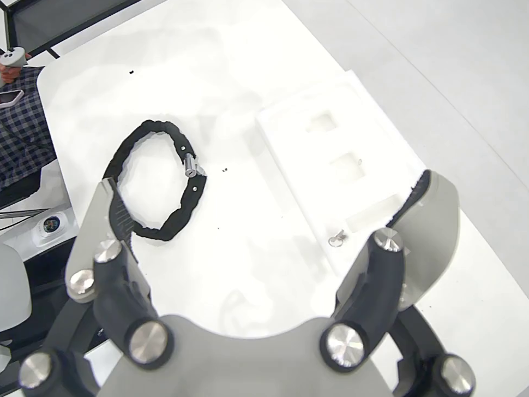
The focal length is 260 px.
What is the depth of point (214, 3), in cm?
61.5
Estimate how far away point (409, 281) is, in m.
0.079
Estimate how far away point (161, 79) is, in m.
0.561
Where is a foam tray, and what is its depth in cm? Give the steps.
Location: (287, 143)
Opposite edges: (295, 198), (405, 140)
Size in the image = sqrt((405 - 295)**2 + (198 - 140)**2) = 124 px
True size ~ 21.3 cm
Depth = focal length * true size / size in the image = 260 * 21.3 / 124 = 44.7 cm
